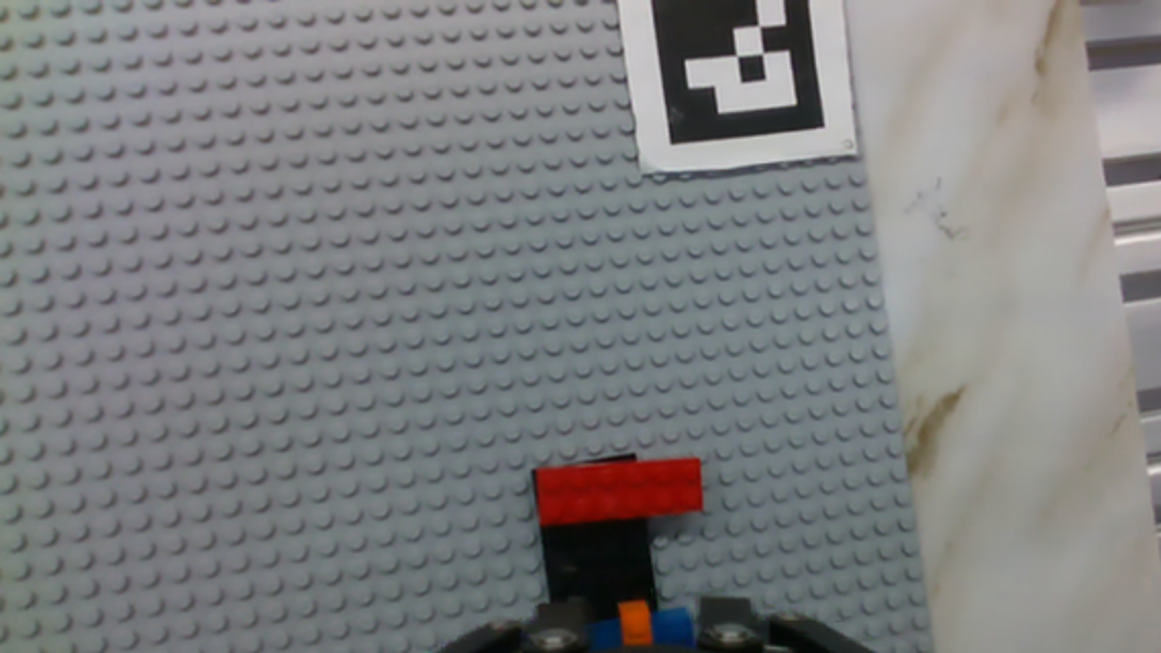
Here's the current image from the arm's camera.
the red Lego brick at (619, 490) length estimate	48 millimetres
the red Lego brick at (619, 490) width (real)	17 millimetres
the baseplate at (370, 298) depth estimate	270 millimetres
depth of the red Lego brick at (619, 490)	269 millimetres
